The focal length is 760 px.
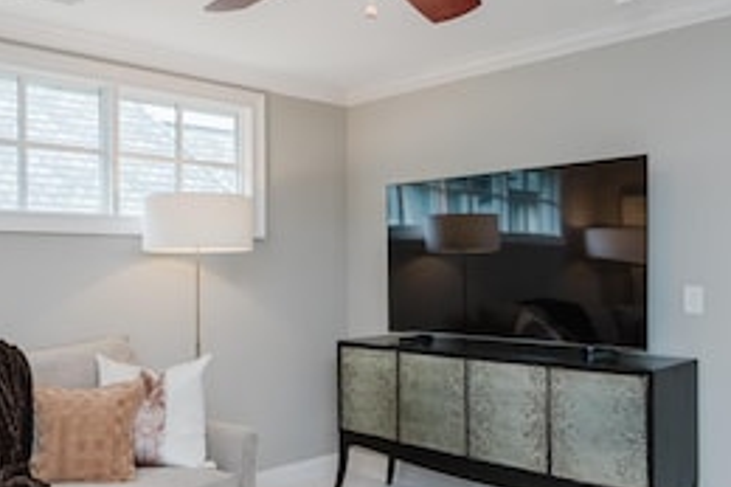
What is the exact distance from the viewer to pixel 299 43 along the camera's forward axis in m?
3.82

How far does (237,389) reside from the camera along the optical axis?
4.18 metres

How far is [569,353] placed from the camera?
355 centimetres

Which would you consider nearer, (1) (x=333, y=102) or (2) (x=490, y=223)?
(2) (x=490, y=223)

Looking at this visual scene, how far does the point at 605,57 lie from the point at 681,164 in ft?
2.10

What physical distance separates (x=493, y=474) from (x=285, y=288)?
5.55 ft

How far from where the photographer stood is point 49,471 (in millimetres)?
2722

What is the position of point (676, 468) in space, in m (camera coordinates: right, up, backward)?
(1.26, -0.93, -3.06)

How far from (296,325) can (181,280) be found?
0.82 metres

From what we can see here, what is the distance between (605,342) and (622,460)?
58 centimetres

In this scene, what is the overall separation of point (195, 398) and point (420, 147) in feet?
6.80

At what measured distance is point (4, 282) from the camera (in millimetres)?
3324

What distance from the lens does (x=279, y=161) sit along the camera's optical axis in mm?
4479

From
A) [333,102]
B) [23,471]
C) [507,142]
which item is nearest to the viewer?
[23,471]

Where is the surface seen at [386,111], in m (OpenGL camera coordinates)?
(0.12, 0.78, -4.66)

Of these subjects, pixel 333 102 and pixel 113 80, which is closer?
pixel 113 80

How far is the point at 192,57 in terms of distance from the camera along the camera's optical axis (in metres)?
4.00

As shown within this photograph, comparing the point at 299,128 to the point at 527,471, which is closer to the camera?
the point at 527,471

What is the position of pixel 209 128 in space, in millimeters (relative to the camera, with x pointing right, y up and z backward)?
(-876, 624, -4245)

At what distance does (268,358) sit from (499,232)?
1537mm

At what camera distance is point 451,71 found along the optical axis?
4.28 metres

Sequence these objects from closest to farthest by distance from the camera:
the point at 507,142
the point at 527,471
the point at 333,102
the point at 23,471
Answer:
the point at 23,471 < the point at 527,471 < the point at 507,142 < the point at 333,102

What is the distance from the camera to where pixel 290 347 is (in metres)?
4.46
